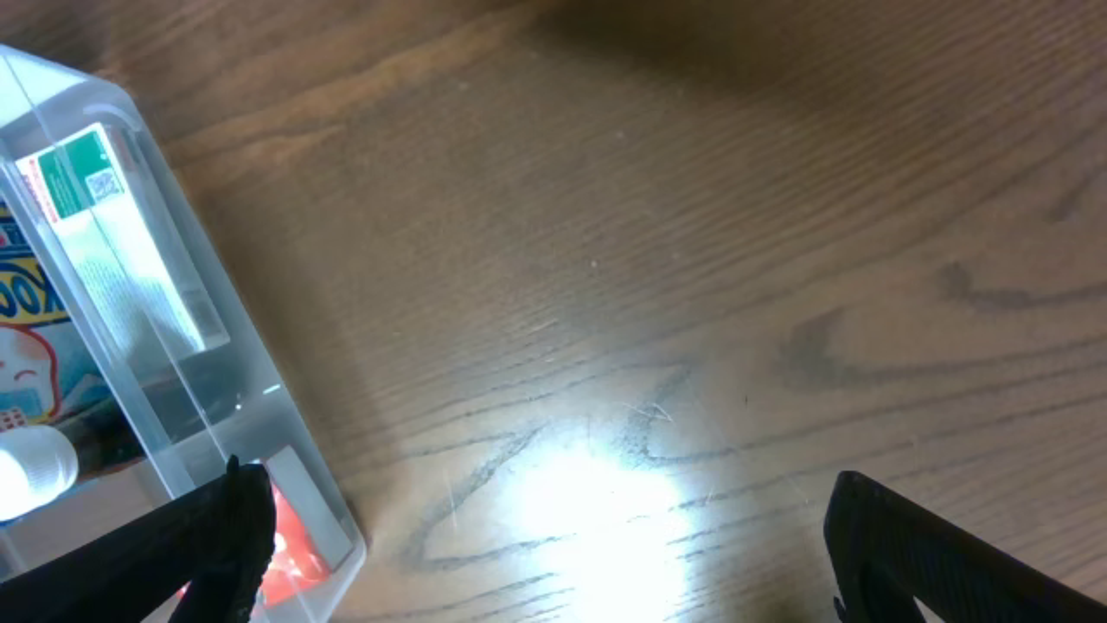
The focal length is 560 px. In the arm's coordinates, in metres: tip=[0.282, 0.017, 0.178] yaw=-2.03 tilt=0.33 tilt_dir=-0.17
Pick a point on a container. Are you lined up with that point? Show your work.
Container: at (97, 205)
Where the gripper would land: (586, 337)
Offset right in the image ≈ -0.236 m
Offset up in the image ≈ 0.064 m
Image right, in the arm's axes = (cos(yaw), sin(yaw)) = (cos(-2.03), sin(-2.03)) = (-0.443, -0.896)
Image up, in the arm's axes = (-sin(yaw), cos(yaw)) = (0.896, -0.443)
Move = offset right × image right + offset up × image up = -0.236 × (-0.443, -0.896) + 0.064 × (0.896, -0.443) = (0.162, 0.183) m
Goal = tip + move = (0.282, 0.017) + (0.162, 0.183) = (0.444, 0.200) m
Distance to move = √(0.162² + 0.183²) = 0.244 m
Lined up (within 0.02 m)? 0.244 ≥ 0.02, so no
